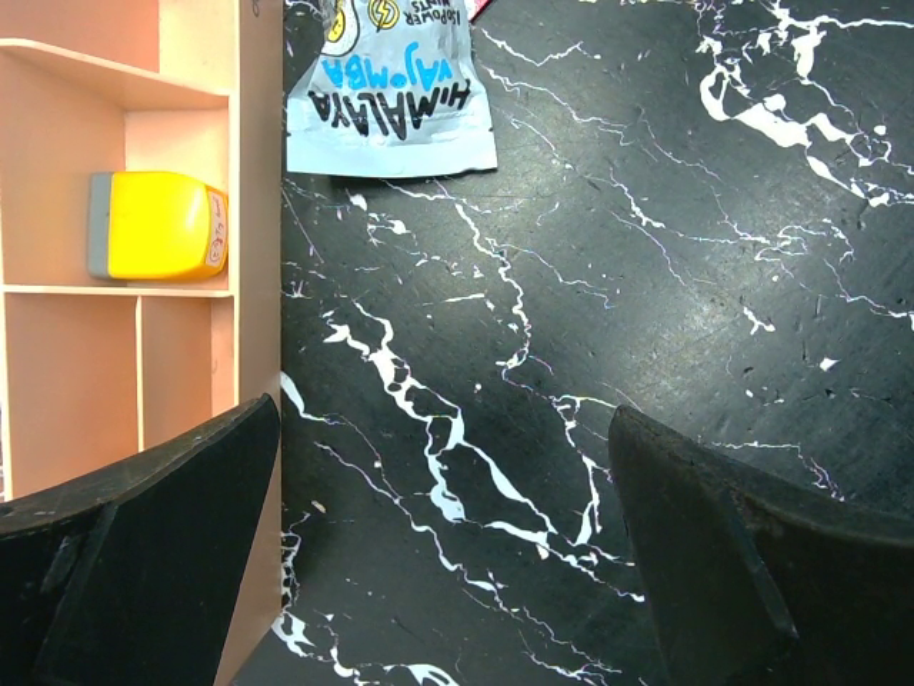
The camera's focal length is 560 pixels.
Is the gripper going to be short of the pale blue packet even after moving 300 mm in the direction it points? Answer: no
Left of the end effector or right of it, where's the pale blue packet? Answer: left
